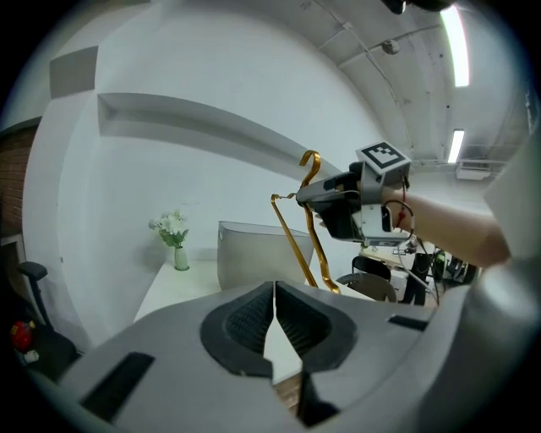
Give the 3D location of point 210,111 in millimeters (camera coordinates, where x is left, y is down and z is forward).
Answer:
(279, -490, 458)

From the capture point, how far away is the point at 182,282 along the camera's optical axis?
380 mm

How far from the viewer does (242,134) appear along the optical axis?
65.8 centimetres

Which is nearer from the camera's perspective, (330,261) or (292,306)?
(292,306)

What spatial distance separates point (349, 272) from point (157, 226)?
6.732ft

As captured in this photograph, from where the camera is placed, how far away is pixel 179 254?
17.87 inches

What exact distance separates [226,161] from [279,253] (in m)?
0.555

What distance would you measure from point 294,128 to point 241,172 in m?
0.417

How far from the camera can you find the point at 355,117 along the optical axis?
1.152 meters

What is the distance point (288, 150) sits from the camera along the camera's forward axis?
79.3cm

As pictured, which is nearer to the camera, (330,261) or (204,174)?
(204,174)

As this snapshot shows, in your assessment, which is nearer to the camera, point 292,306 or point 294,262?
point 292,306

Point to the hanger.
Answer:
(294, 245)

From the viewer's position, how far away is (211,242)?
0.634 metres

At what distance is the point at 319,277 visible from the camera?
617 mm

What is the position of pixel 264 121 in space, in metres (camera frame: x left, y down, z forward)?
(0.036, -0.487, 0.560)

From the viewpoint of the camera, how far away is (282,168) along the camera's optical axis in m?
0.830

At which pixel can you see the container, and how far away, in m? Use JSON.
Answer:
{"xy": [248, 254], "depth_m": 0.347}

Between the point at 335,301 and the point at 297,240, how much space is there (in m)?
0.357
